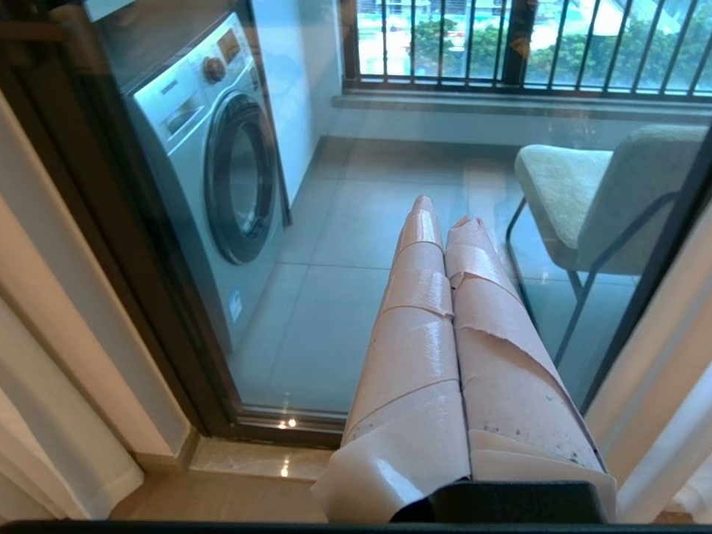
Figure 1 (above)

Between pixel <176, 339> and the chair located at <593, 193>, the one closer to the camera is the chair located at <593, 193>.
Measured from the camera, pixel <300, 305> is 107 cm away.
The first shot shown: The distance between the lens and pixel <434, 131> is 73 cm.
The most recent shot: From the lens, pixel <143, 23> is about 70 cm away.
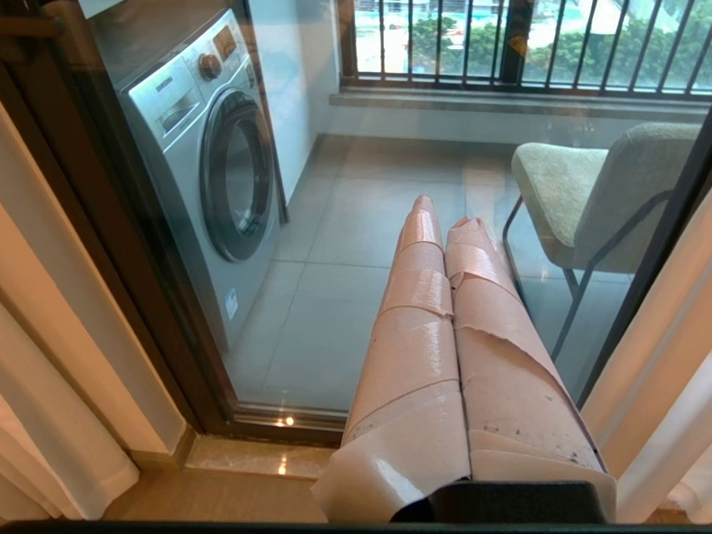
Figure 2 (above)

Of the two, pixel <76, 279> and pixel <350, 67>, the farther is pixel <76, 279>.
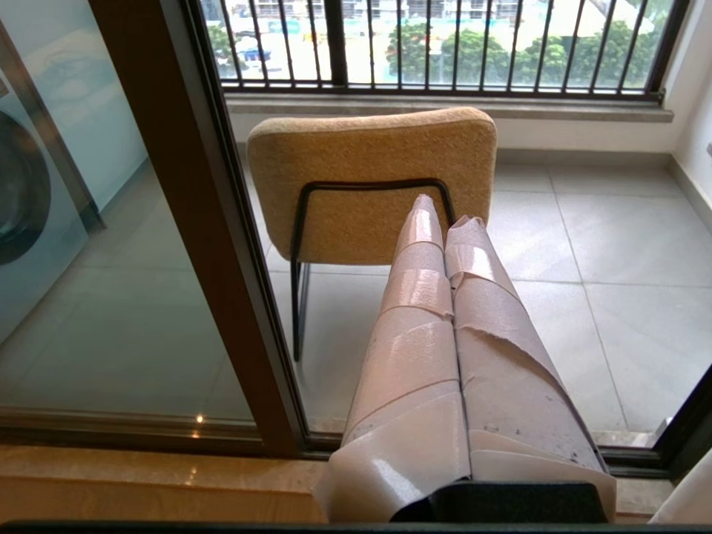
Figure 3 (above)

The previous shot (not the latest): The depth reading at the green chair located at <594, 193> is 73 cm.
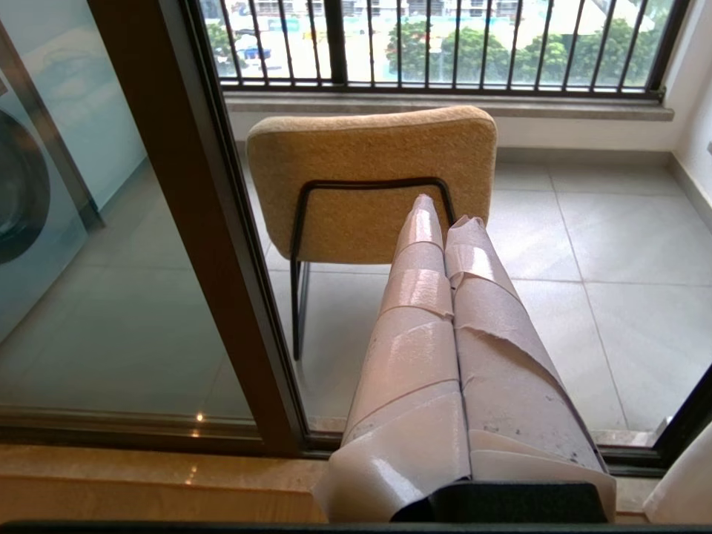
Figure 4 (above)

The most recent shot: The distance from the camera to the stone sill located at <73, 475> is 137 cm.
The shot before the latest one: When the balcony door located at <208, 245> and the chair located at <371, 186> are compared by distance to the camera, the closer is the balcony door.
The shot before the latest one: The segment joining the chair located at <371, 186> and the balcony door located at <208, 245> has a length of 44 cm.
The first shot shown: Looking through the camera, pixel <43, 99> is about 73 cm away.
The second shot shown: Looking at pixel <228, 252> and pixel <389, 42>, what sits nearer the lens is pixel <389, 42>.
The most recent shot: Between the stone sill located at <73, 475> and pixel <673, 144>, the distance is 263 cm.
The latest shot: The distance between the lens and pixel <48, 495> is 134 cm.
